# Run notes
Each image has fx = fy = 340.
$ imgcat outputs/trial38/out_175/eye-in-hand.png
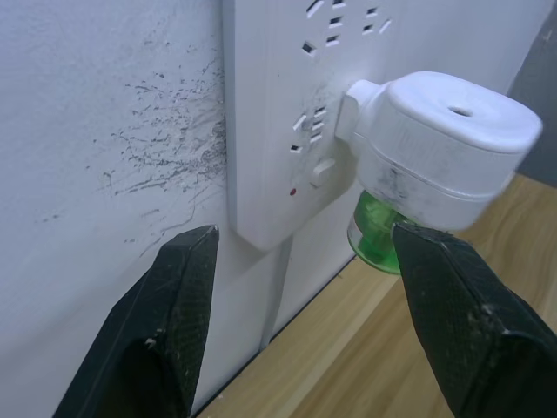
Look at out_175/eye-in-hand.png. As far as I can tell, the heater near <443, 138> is 0.10m from the camera.
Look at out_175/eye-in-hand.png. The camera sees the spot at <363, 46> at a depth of 0.14m.
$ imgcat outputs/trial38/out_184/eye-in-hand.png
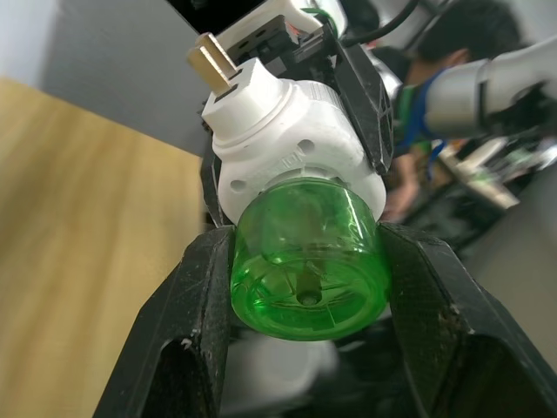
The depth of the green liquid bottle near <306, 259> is 0.08m.
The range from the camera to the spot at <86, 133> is 0.50m.
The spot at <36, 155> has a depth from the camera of 0.42m.
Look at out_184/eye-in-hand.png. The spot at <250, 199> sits 0.11m from the camera.
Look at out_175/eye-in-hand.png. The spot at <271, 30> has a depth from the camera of 0.11m.
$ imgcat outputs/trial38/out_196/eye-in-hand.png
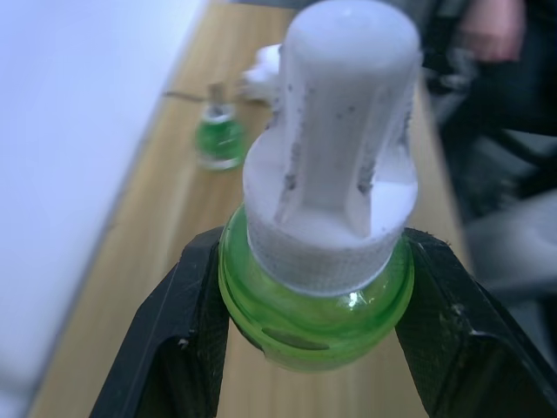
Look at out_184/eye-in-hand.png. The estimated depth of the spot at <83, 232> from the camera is 0.38m.
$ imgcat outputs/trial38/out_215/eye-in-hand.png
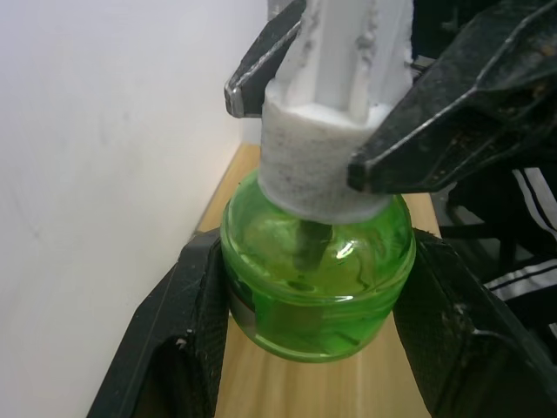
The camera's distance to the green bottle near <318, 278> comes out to 0.06m.
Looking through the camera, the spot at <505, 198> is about 0.81m away.
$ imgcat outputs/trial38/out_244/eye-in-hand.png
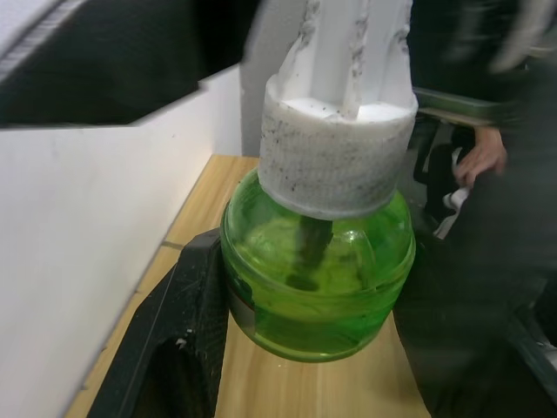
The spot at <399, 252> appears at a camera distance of 0.07m.
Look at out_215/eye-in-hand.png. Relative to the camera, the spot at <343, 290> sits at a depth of 0.06m.
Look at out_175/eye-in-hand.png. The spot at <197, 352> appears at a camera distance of 0.07m.
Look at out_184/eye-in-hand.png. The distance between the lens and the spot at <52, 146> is 0.45m.
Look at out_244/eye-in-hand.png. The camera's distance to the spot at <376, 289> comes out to 0.07m.
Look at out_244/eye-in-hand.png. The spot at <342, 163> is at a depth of 0.05m.
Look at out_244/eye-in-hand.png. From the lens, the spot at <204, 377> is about 0.06m away.
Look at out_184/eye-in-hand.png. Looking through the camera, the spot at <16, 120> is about 0.44m away.
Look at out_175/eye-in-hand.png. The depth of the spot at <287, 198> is 0.17m.
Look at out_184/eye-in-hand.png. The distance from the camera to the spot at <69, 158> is 0.45m.
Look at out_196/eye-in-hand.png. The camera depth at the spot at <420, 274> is 0.07m.
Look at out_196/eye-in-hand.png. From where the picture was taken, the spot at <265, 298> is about 0.06m away.
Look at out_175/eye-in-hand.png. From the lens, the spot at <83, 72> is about 0.09m away.
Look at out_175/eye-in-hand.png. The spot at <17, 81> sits 0.08m from the camera.
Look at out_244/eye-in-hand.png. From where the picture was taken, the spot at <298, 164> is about 0.06m away.
